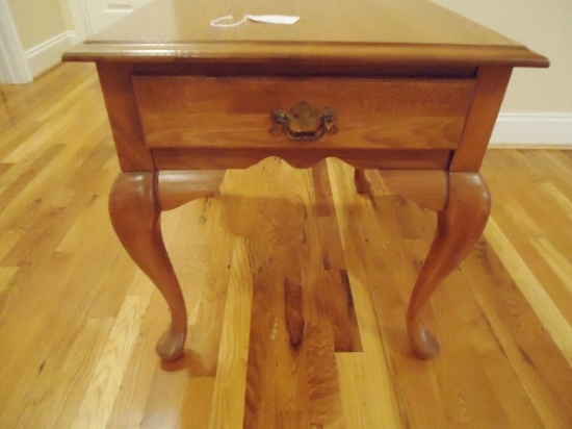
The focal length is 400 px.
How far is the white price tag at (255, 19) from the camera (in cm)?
65.7
